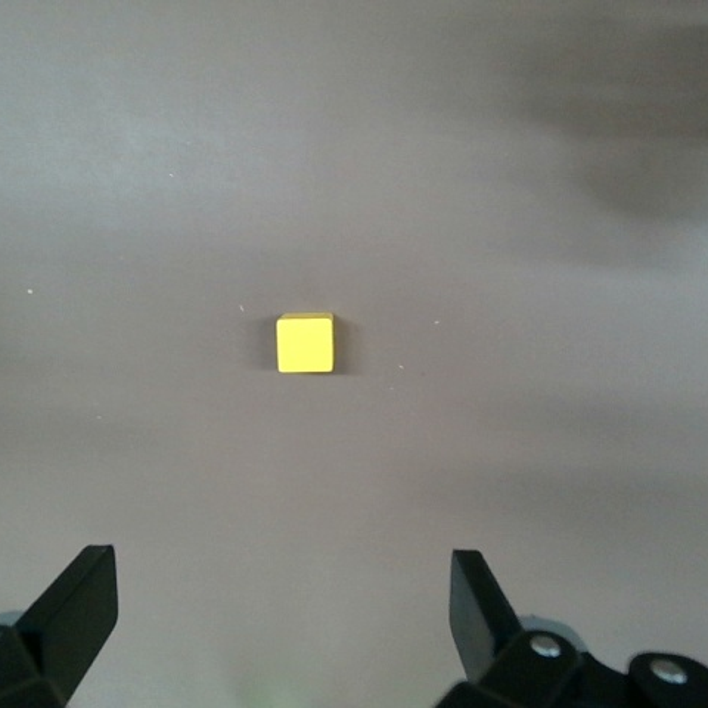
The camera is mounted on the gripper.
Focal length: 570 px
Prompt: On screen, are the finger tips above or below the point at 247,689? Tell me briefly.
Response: In the shot, the finger tips are above the point at 247,689.

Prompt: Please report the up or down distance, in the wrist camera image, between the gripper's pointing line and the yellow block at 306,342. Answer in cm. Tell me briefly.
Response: Looks like 3.1 centimetres up.

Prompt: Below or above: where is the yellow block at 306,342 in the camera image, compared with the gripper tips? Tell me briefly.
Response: The yellow block at 306,342 appears above the gripper tips in the camera image.

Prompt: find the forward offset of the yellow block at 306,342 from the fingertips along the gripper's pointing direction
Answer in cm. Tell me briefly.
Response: 35.9 centimetres ahead.

